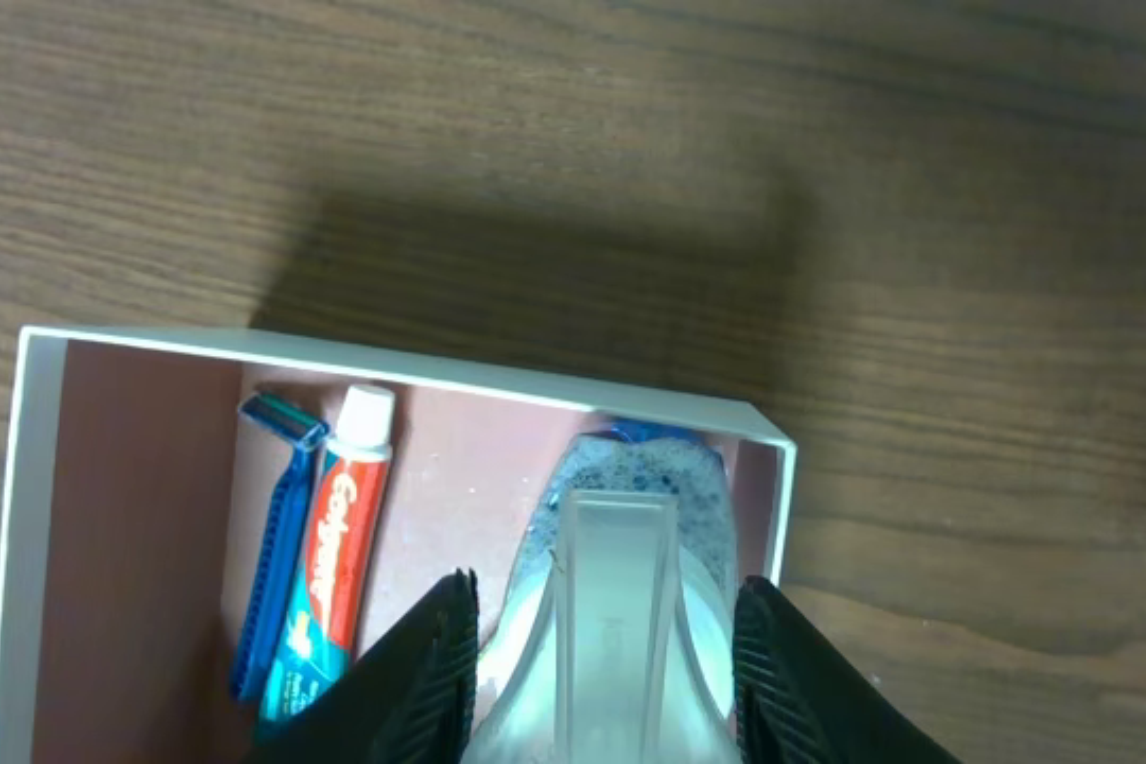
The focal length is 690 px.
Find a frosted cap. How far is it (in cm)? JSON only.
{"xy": [368, 406], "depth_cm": 23.5}
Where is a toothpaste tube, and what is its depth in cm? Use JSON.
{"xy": [310, 661], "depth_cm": 24.6}
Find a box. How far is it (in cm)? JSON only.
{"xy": [136, 484], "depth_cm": 20.7}
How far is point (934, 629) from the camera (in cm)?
24.1
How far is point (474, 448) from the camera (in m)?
0.250
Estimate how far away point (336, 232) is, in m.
0.253
